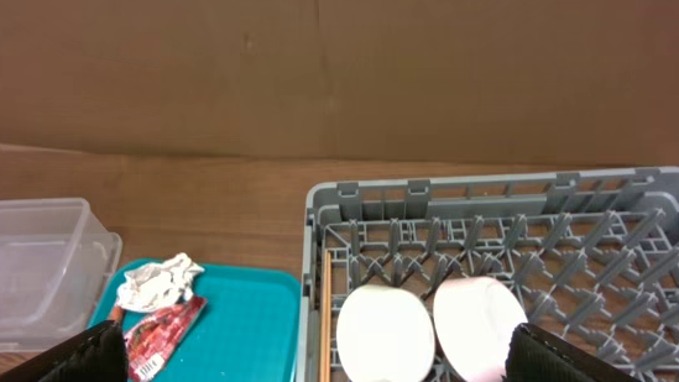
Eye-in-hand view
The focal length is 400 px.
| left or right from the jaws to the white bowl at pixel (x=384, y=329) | right |
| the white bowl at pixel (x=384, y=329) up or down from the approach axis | down |
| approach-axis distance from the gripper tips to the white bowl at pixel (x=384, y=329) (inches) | 10.0 |
